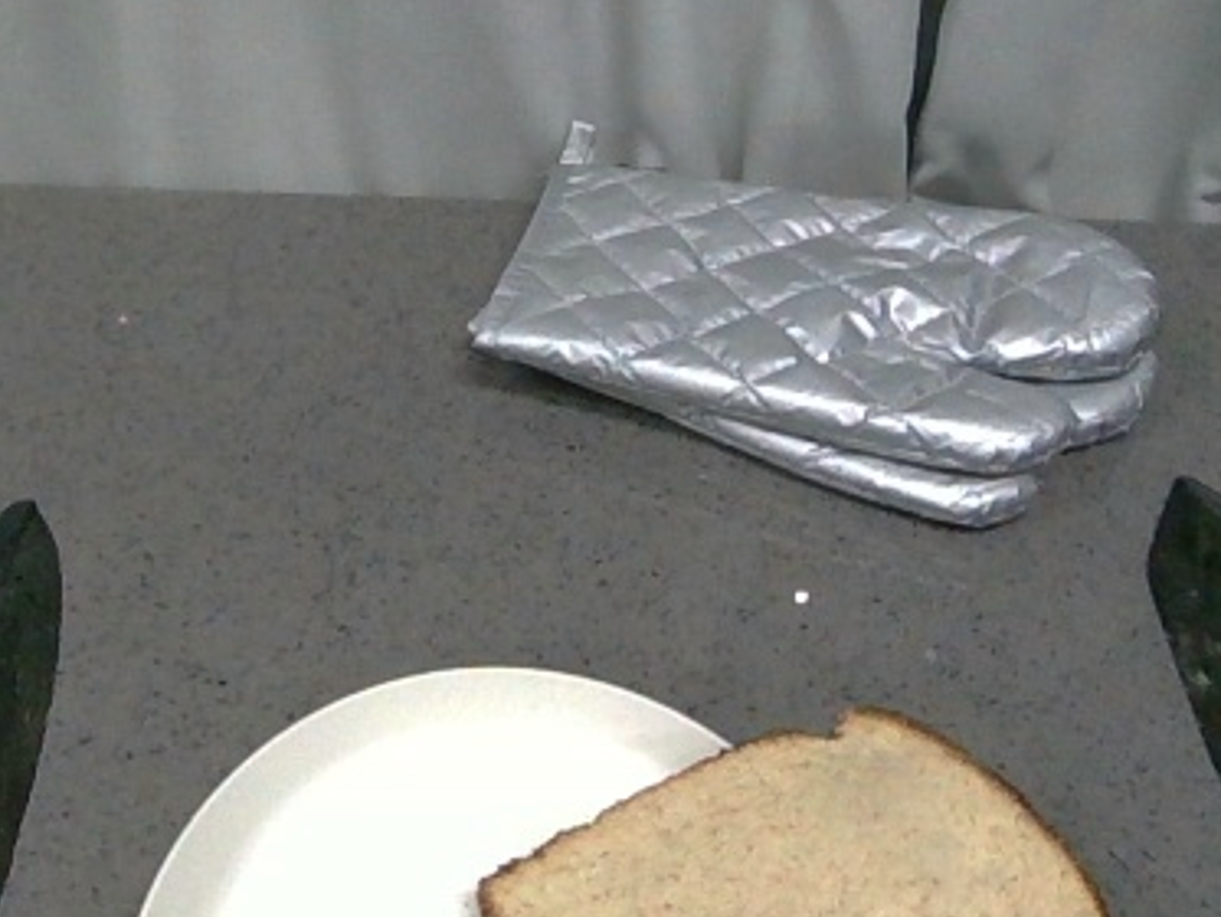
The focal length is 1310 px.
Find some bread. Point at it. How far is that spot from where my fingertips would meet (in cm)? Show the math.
Where the fingertips would meet: at (600, 532), depth: about 10.2 cm
Bread: at (797, 915), depth: about 32.1 cm
Ahead = object depth - fingertip depth = 32.1 - 10.2 = 21.9 cm
Right of the fingertips: about 7.1 cm
Down from the fingertips: about 13.5 cm
Straight-line distance = sqrt(ahead^2 + right^2 + down^2) = sqrt(21.9^2 + 7.1^2 + 13.5^2) = 26.7 cm
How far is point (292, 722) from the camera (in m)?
0.40
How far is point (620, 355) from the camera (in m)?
0.49
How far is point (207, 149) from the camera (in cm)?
64.4
